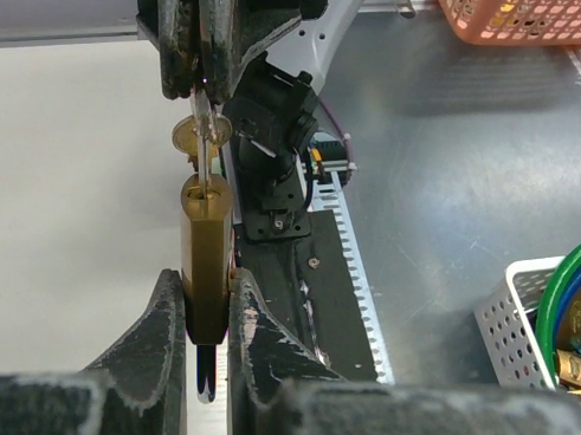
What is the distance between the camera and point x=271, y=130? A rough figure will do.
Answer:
47 centimetres
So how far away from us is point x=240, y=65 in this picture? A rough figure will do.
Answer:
12 centimetres
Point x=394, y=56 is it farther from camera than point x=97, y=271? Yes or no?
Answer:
Yes
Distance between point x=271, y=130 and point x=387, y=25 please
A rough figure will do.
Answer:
38 centimetres
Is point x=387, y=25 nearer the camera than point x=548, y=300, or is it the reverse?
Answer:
Point x=548, y=300
